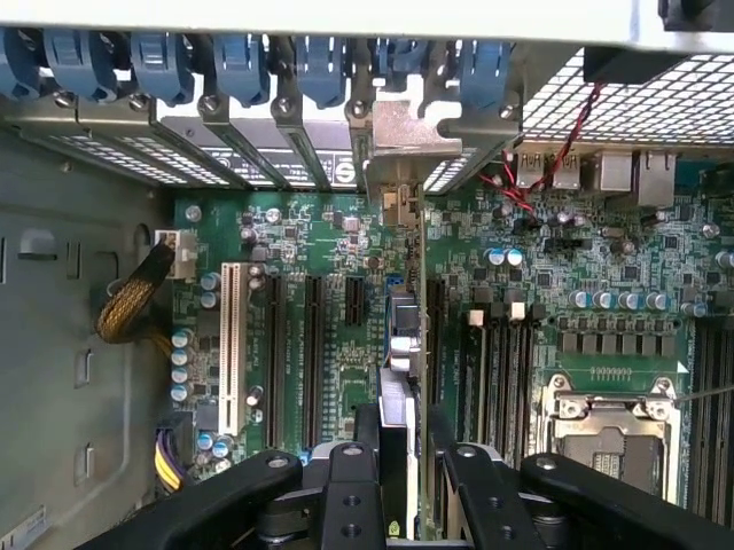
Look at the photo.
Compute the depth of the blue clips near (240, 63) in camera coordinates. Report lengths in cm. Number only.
11.0
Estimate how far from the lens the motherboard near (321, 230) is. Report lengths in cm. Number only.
23.2
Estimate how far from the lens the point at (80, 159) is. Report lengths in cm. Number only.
16.7
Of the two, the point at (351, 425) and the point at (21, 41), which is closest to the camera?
point at (21, 41)
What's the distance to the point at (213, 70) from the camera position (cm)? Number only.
12.0
